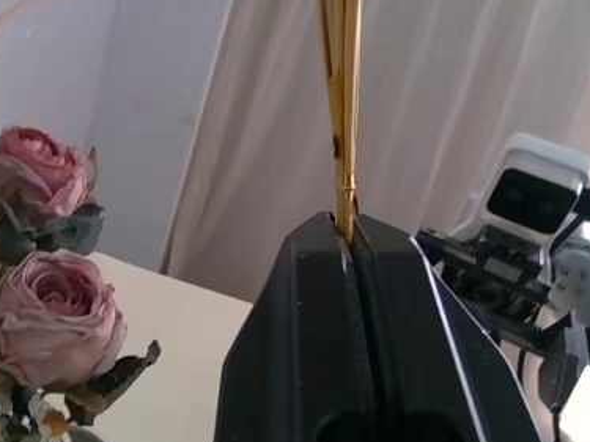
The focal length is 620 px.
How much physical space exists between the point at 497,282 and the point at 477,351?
28.0cm

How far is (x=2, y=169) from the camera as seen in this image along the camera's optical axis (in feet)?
0.673

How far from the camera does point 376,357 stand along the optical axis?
2.58 inches

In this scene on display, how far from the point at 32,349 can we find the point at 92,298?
0.079 feet

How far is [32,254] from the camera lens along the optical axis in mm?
202

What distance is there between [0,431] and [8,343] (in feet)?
0.164

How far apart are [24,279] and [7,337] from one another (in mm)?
19

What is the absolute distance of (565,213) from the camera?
326 millimetres

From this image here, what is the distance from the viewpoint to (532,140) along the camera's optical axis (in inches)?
13.35

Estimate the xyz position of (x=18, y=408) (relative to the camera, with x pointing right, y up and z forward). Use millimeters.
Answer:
(-97, -66, 216)

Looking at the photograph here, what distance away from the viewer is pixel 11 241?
20.1 centimetres

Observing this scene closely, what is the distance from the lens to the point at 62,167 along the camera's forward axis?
0.212 m

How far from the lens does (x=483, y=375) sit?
66mm

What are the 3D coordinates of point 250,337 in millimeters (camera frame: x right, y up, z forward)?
(-5, -13, 69)

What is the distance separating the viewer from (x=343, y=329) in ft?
0.219

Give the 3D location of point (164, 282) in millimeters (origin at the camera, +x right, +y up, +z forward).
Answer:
(-162, -76, 771)
